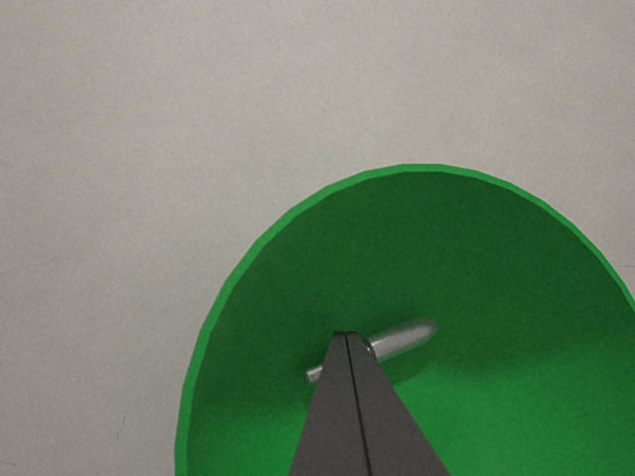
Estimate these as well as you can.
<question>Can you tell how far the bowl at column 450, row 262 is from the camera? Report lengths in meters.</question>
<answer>About 0.179 m from the camera.</answer>
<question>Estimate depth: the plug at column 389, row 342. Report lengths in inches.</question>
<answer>That's 6.6 in.</answer>
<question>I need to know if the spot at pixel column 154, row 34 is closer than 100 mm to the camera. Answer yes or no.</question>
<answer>No</answer>
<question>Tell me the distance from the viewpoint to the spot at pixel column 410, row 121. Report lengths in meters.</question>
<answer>Estimated at 0.218 m.</answer>
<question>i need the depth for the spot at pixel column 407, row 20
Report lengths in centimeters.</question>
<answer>Close to 23.5 cm.</answer>
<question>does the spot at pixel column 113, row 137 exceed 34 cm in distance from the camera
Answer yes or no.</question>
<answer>No</answer>
